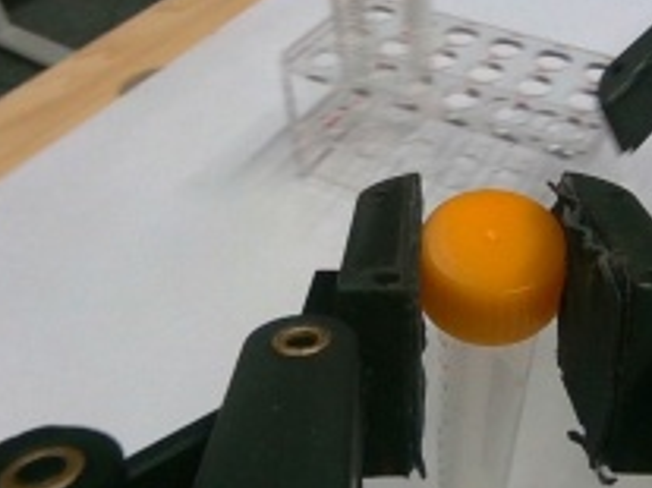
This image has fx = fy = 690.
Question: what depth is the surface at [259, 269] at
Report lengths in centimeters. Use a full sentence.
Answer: Measured from the camera, the surface at [259, 269] is 33.3 cm away.

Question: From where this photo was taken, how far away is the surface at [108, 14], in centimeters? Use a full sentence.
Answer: From the viewpoint of this photo, the surface at [108, 14] is 184.0 cm away.

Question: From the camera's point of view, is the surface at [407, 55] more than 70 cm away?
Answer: No

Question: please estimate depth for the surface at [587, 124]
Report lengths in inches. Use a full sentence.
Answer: From the lens, the surface at [587, 124] is about 10.7 in away.

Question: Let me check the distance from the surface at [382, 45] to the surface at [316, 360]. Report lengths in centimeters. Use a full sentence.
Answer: A straight line from the surface at [382, 45] to the surface at [316, 360] would be 29.0 cm long.

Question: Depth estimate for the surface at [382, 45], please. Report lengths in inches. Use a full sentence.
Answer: Looking through the camera, the surface at [382, 45] is about 13.2 in away.

